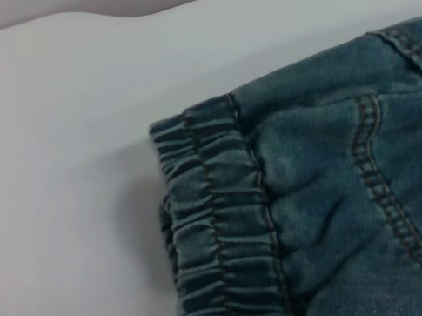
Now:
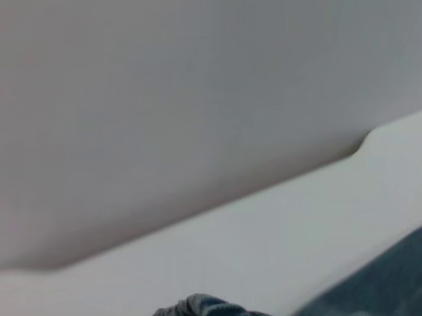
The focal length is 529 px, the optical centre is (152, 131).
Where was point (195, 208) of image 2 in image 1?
out of view
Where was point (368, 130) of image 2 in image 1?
out of view
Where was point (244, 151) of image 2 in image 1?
out of view
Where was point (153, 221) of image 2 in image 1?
out of view
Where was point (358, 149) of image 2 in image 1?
out of view
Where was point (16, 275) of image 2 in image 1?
[89, 8]
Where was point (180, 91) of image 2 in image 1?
out of view
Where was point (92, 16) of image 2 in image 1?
out of view
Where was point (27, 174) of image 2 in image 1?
out of view
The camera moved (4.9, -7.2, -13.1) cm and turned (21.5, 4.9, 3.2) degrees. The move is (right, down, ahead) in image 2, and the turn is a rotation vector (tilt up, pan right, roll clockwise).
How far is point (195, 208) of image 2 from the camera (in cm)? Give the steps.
In image 1: out of view, so can't triangulate
Estimated depth ≈ 51.3 cm
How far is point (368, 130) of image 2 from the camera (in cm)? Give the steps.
In image 1: out of view, so can't triangulate
Estimated depth ≈ 55.8 cm
